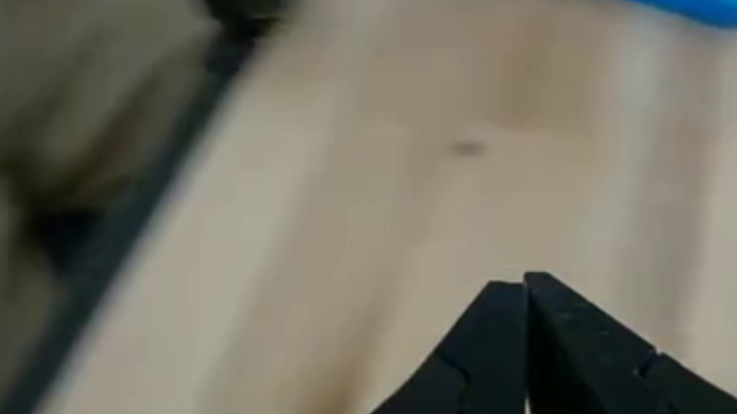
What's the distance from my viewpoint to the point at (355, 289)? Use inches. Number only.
8.8

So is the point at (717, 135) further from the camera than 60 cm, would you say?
No

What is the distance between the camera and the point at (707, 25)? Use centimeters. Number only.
25.7

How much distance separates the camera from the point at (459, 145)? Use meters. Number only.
0.246

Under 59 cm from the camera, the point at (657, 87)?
Yes

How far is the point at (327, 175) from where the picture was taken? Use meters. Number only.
0.248

